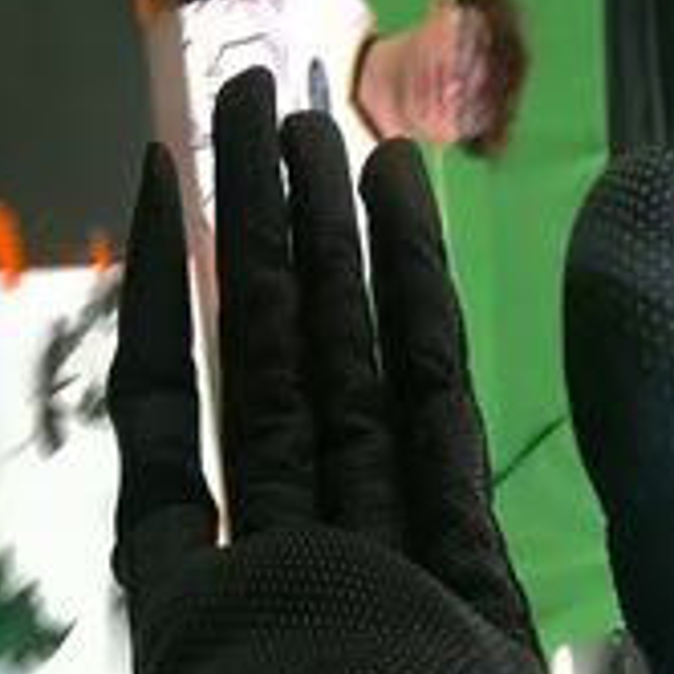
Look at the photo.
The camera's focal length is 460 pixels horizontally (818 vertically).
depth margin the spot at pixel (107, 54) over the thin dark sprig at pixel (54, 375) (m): 0.09
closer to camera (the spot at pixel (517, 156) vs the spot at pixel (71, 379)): spot at pixel (71, 379)
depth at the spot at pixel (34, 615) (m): 0.18
